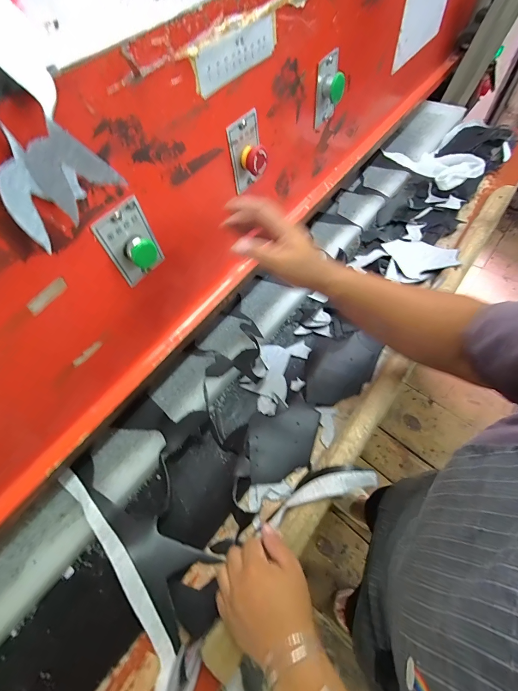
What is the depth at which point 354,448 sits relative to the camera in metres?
0.421

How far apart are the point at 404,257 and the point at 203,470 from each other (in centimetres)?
54.8

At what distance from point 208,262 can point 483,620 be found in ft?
1.661

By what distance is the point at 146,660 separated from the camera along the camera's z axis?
0.362 m

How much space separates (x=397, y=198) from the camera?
67.5cm

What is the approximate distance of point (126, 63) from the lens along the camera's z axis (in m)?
0.264

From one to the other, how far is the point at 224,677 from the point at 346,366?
42.4cm

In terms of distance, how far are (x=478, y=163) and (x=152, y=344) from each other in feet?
2.586

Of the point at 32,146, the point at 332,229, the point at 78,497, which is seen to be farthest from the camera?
the point at 332,229

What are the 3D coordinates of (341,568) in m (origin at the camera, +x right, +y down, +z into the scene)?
(0.289, 0.778, 1.079)

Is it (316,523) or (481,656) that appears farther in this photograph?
(316,523)

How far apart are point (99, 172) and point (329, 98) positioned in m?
0.430

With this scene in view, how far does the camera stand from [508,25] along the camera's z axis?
87.5cm

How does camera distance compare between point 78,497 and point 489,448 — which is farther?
point 78,497

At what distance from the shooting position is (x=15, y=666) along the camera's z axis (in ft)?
1.254

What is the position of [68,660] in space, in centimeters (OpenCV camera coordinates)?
(-24.3, 40.1, 39.4)

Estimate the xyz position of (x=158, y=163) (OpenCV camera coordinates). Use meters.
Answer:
(-0.110, -0.199, 0.338)

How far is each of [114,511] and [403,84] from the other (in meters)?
1.165

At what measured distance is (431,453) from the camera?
1.235 m

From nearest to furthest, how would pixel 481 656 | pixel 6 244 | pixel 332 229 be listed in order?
pixel 481 656, pixel 6 244, pixel 332 229

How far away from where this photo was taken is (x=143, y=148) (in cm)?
31.8

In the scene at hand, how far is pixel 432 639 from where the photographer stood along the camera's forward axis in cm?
20.0

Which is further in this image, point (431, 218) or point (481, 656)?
point (431, 218)
